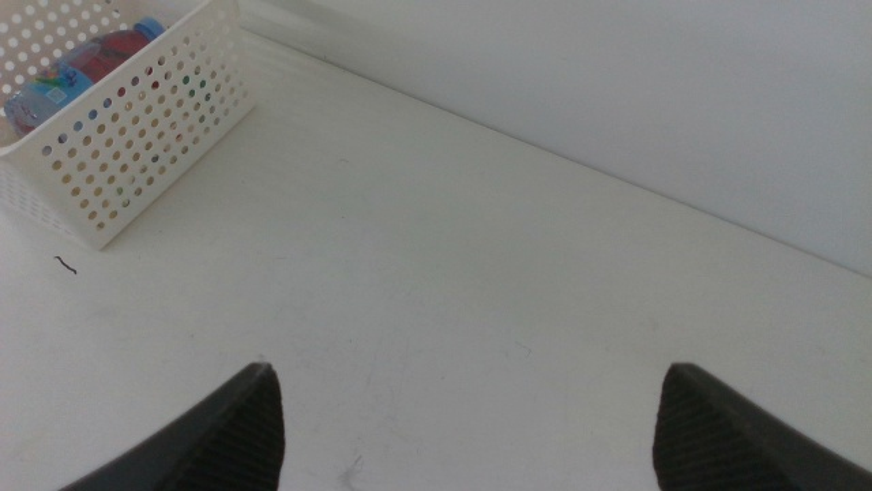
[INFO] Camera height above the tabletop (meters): 0.47
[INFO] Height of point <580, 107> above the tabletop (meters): 0.07
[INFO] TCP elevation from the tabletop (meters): 0.35
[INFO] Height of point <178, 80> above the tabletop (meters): 0.11
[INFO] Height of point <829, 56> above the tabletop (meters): 0.19
